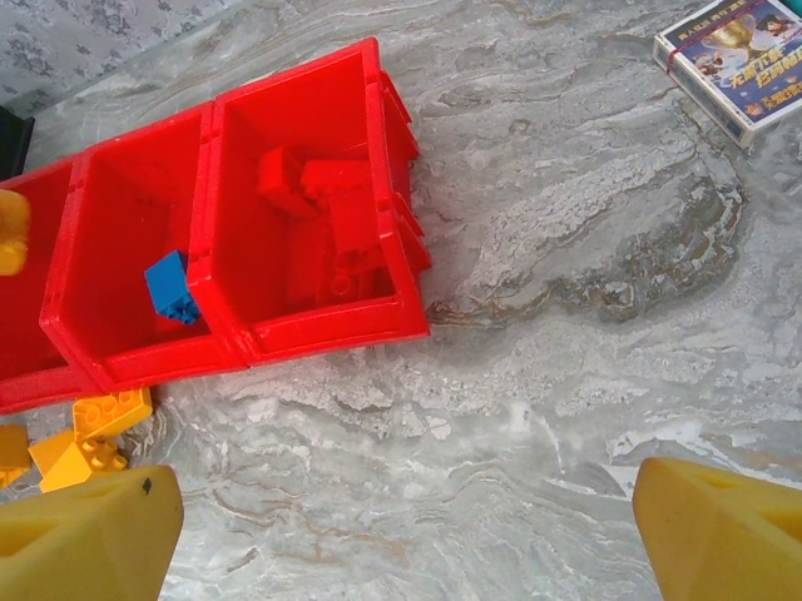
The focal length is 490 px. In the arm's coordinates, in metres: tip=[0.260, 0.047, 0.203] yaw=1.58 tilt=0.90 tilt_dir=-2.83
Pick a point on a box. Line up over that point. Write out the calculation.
Box: at (733, 55)
Going straight down, the gripper lands at: (536, 498)
Offset right in the picture: about 0.143 m
Offset up in the picture: about 0.231 m
Picture right, in the arm's axes = (cos(yaw), sin(yaw)) = (cos(1.58), sin(1.58)) = (-0.009, 1.000)
Picture up, in the arm's axes = (-sin(yaw), cos(yaw)) = (-1.000, -0.009)
Move = offset right * picture right + offset up * picture up = 0.143 * (-0.009, 1.000) + 0.231 * (-1.000, -0.009) = (-0.232, 0.141) m
Target = tip + move = (0.260, 0.047) + (-0.232, 0.141) = (0.028, 0.188) m
Distance to move = sqrt((-0.232)^2 + 0.141^2) = 0.271 m
Lined up before the move (within 0.02 m)? 0.271 >= 0.02, so no
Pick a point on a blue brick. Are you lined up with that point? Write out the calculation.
Blue brick: at (171, 297)
Going straight down, the gripper lands at: (536, 498)
Offset right in the picture: about -0.231 m
Offset up in the picture: about 0.137 m
Picture right, in the arm's axes = (cos(yaw), sin(yaw)) = (cos(1.58), sin(1.58)) = (-0.009, 1.000)
Picture up, in the arm's axes = (-sin(yaw), cos(yaw)) = (-1.000, -0.009)
Move = offset right * picture right + offset up * picture up = -0.231 * (-0.009, 1.000) + 0.137 * (-1.000, -0.009) = (-0.135, -0.232) m
Target = tip + move = (0.260, 0.047) + (-0.135, -0.232) = (0.125, -0.185) m
Distance to move = sqrt((-0.135)^2 + (-0.232)^2) = 0.268 m
Lined up (within 0.02 m)? 0.268 >= 0.02, so no
